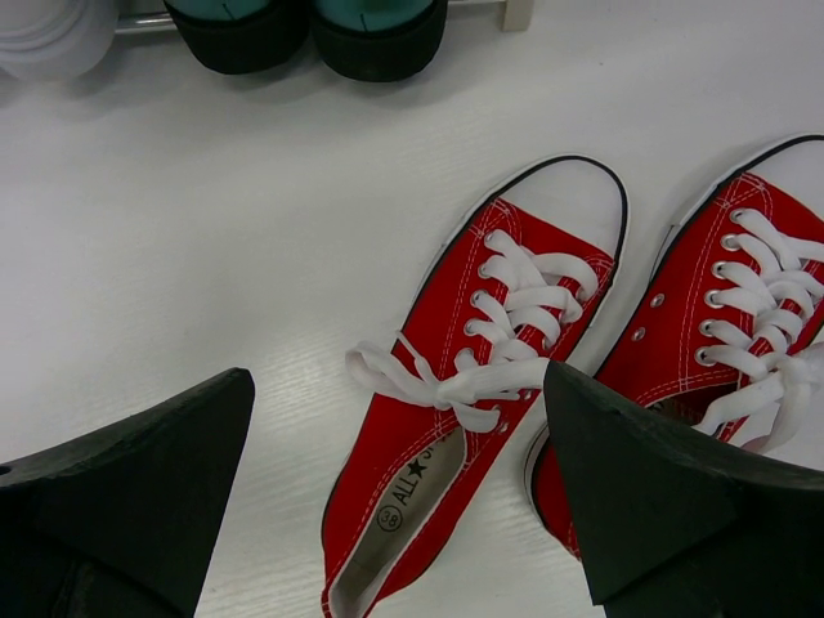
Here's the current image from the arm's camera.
Check the distance from my fingertips to the red shoe at (513, 290).
(A) 0.07 m
(B) 0.11 m
B
